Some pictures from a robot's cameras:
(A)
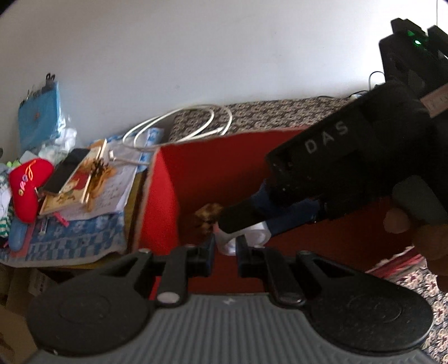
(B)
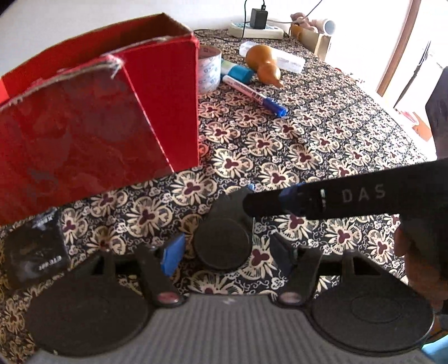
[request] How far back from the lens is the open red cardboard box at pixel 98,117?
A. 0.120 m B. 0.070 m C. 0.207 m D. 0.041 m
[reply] A. 0.120 m
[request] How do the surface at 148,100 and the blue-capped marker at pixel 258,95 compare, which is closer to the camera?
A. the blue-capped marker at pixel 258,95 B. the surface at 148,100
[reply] B. the surface at 148,100
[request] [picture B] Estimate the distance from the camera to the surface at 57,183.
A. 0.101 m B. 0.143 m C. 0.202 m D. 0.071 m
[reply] B. 0.143 m
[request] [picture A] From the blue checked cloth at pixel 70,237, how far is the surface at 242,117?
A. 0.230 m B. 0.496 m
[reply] B. 0.496 m
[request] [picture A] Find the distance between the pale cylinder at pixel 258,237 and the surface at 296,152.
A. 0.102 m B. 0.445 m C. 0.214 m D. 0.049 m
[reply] A. 0.102 m
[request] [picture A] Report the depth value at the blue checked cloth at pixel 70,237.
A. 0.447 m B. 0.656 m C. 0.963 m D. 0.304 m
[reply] D. 0.304 m
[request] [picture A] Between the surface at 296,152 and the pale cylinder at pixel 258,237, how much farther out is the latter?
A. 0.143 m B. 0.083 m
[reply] B. 0.083 m
